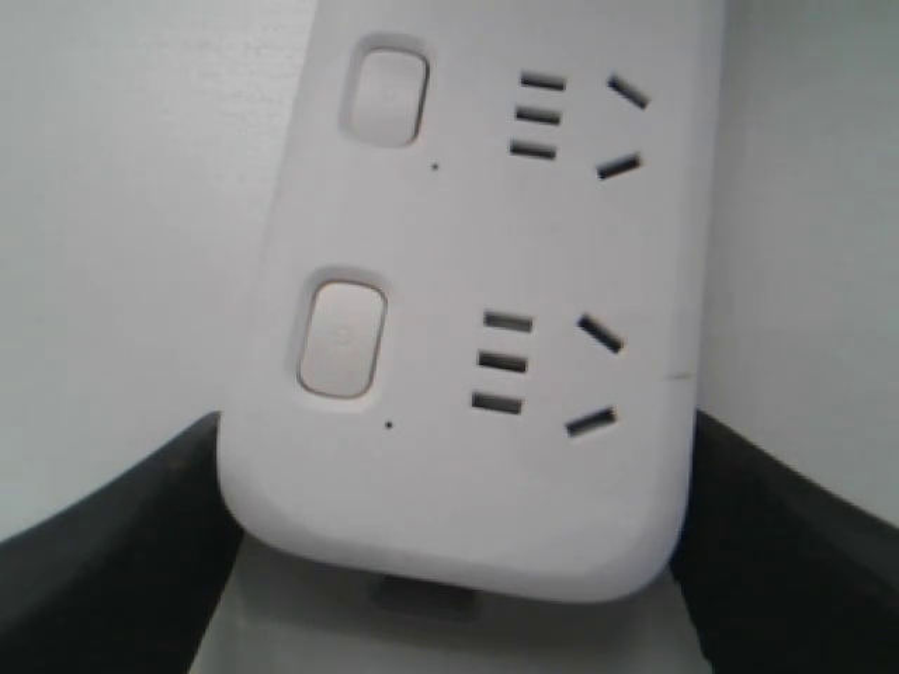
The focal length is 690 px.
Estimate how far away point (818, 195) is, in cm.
14.3
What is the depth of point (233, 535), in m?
0.110
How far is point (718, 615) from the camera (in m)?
0.098
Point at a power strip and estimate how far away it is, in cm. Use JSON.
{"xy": [460, 407], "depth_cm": 9.3}
